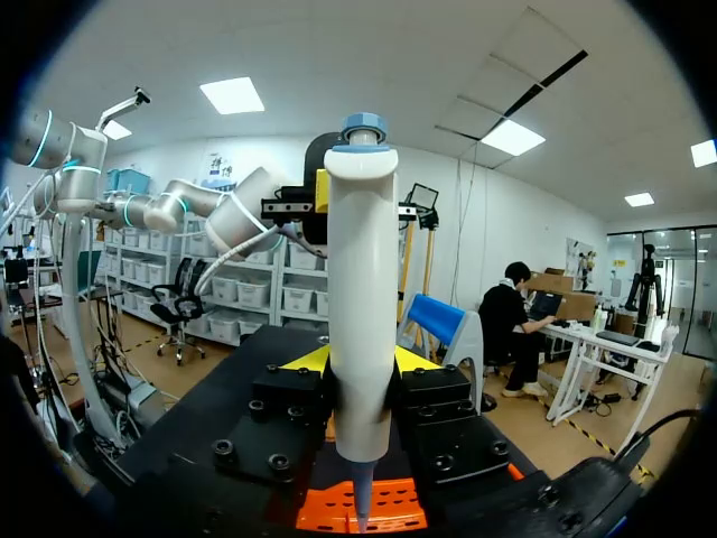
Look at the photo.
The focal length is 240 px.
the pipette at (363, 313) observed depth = 0.07m
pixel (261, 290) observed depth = 2.07m
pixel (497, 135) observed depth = 2.03m
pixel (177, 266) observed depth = 2.16m
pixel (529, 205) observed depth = 2.99m
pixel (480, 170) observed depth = 2.90m
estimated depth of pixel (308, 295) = 2.16m
